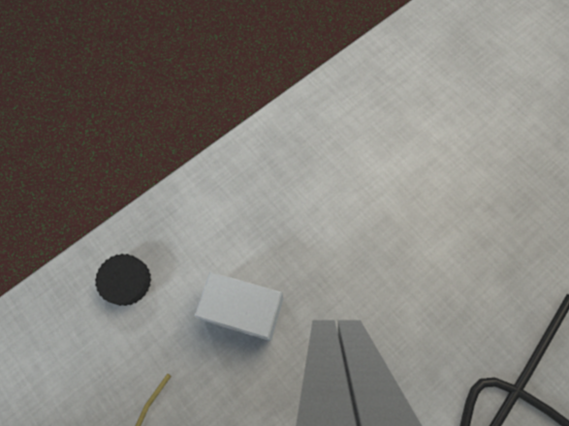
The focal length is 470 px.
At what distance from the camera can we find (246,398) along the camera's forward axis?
0.34m

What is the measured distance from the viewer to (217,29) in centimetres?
133.1

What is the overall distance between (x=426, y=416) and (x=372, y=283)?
0.338 feet

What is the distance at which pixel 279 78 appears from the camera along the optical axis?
127.7 centimetres

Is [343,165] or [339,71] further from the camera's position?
[339,71]

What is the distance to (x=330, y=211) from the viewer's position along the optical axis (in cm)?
38.7

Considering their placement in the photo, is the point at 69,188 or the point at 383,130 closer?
the point at 383,130

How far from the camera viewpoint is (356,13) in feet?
4.39

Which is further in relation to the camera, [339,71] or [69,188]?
[69,188]

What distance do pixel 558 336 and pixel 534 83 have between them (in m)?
0.22

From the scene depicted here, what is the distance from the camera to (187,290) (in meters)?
0.37

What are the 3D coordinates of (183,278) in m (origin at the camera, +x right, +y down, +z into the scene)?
(-0.080, 0.052, 0.373)

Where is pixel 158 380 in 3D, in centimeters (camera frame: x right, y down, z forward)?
(-9.4, 12.5, 35.0)

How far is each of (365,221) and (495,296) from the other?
0.12m

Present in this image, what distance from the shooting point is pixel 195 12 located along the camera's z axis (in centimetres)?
135.2

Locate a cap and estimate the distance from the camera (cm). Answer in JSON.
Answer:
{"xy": [123, 280], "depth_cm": 35.9}

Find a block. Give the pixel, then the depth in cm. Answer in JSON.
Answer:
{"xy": [239, 306], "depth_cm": 32.7}

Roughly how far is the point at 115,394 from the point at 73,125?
1064 millimetres

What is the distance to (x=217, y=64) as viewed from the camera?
4.250 ft
